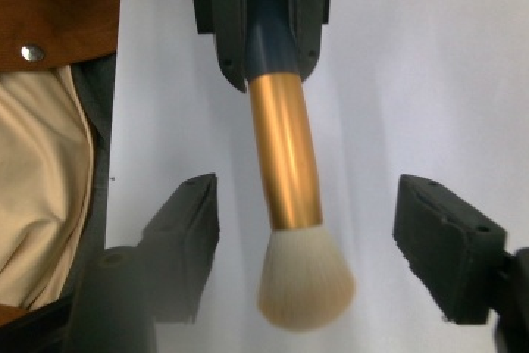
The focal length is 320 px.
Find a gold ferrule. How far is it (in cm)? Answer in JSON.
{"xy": [287, 158], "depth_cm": 9.4}
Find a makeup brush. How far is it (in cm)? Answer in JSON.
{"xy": [306, 291], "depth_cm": 9.0}
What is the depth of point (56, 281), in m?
0.258
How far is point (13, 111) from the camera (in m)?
0.245
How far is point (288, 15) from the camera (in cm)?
10.3
